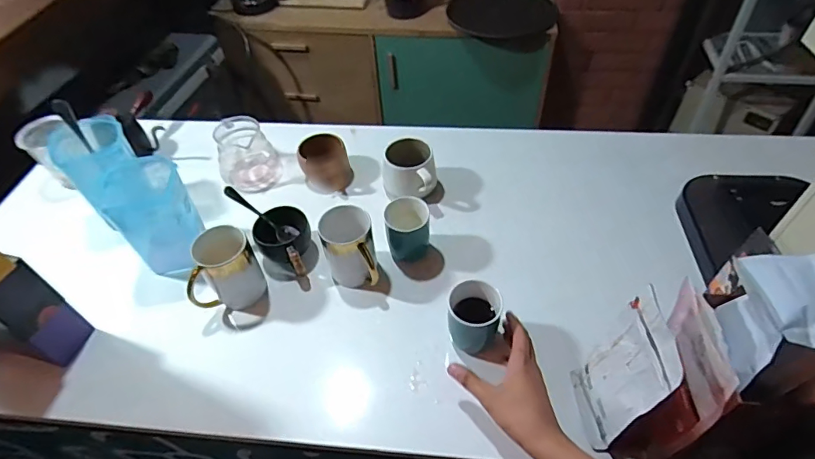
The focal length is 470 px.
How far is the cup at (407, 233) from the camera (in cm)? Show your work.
Edges: (407, 196), (407, 262)
Real span across the line of sight ≈ 9.7 cm
Span in pixels = 262 - 196 = 66 px
Distance from the camera = focal length · real span / span in pixels = 470 · 9.7 / 66 = 69.1 cm
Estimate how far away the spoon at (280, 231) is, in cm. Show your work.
Edges: (223, 189), (297, 237)
Real span across the line of sight ≈ 13.0 cm
Span in pixels = √((297 - 223)² + (237 - 189)²) = 88 px
Distance from the camera = focal length · real span / span in pixels = 470 · 13.0 / 88 = 69.4 cm
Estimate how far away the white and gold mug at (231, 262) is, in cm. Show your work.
Edges: (227, 224), (227, 308)
Real span across the line of sight ≈ 11.5 cm
Span in pixels = 308 - 224 = 84 px
Distance from the camera = focal length · real span / span in pixels = 470 · 11.5 / 84 = 64.3 cm
